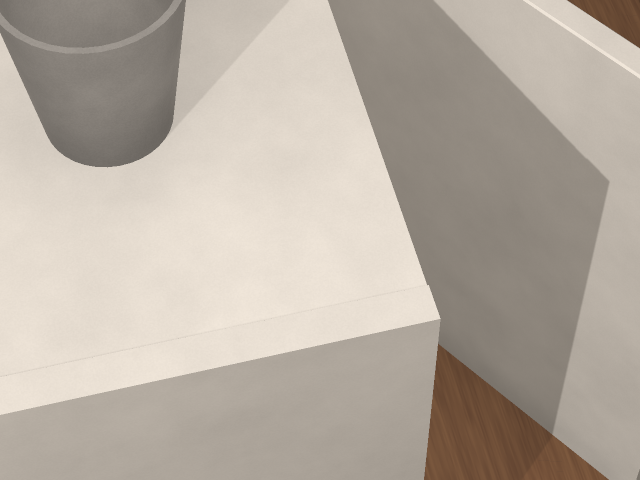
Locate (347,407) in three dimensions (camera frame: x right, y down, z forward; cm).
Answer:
(1.2, 7.0, 71.7)

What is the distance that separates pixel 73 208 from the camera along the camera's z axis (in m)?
0.710

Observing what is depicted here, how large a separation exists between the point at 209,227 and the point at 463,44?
196 millimetres

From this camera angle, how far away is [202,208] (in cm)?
71.0

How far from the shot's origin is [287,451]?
735 mm

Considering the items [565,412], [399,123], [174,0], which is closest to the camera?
[174,0]

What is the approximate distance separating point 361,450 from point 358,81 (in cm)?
25.3

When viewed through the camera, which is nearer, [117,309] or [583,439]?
[117,309]

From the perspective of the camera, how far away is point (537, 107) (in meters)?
0.822

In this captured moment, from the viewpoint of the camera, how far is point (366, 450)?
29.64 inches

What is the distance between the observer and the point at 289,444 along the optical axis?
73.0 centimetres

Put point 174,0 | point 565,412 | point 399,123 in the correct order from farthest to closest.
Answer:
point 565,412 → point 399,123 → point 174,0

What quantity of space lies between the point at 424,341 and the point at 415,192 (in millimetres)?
280

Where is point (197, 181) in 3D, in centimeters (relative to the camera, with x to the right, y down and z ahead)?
(-5.1, -2.4, 71.8)

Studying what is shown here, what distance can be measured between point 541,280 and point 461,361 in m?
0.143

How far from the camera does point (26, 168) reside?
2.369 ft

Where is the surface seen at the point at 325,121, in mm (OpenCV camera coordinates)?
(2, -51, 736)

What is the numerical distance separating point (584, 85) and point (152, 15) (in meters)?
0.203

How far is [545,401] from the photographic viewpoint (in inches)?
39.40

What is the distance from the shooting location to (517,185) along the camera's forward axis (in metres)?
0.878

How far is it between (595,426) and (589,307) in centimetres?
10.4

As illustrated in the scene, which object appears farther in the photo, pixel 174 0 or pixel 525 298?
pixel 525 298
